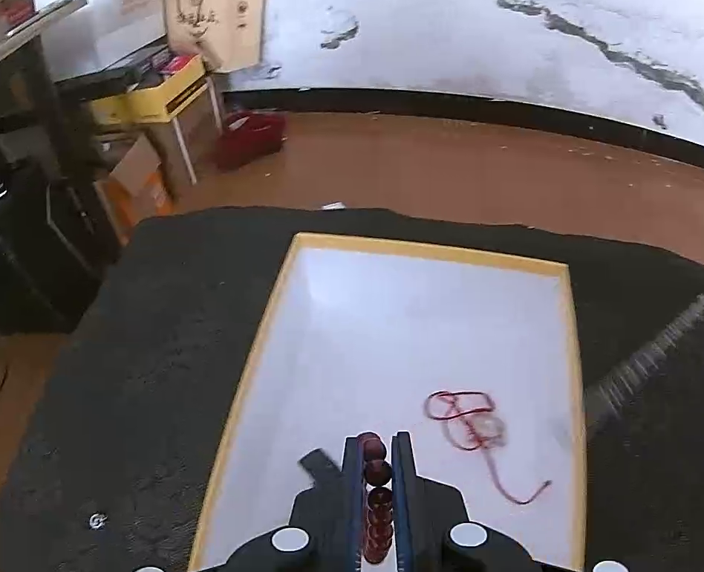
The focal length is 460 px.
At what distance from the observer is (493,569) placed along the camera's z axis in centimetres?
6.2

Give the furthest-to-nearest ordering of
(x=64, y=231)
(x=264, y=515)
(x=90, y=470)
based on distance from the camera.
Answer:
(x=64, y=231)
(x=90, y=470)
(x=264, y=515)

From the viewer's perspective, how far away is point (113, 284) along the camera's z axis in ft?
1.719

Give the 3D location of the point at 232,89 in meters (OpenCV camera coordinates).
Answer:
(-0.463, -0.771, 1.621)

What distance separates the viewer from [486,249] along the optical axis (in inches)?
20.89

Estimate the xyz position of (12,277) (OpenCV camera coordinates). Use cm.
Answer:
(-79.5, -4.4, 85.5)

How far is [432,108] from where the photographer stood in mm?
1569

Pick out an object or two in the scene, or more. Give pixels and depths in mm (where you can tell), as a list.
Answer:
- dark red bead bracelet (376, 501)
- mat (96, 521): 332 mm
- red cord necklace (469, 430)
- chain (666, 337)

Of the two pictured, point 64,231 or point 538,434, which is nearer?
point 538,434

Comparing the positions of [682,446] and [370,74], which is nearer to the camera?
[682,446]

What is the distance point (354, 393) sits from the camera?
0.408 meters

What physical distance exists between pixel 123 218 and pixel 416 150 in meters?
0.930

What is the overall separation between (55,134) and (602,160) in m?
1.654

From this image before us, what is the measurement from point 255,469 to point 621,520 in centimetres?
32.4

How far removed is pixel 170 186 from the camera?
4.297 ft

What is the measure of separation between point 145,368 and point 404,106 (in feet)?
4.662

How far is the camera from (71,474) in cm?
36.2

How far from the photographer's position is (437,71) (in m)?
1.467
